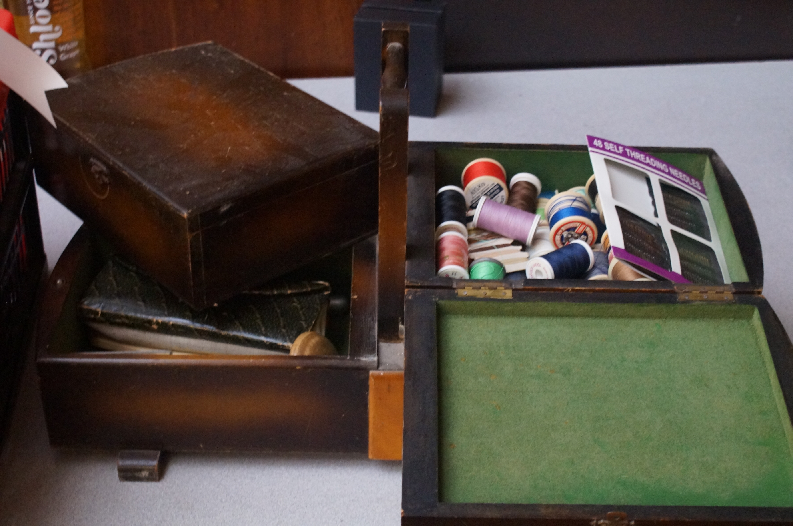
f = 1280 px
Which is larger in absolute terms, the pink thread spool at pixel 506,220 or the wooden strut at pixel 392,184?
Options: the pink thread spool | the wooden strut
the wooden strut
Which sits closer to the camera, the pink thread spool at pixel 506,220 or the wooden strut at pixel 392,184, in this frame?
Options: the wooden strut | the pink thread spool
the wooden strut
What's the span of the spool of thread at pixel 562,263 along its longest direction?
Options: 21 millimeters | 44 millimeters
44 millimeters
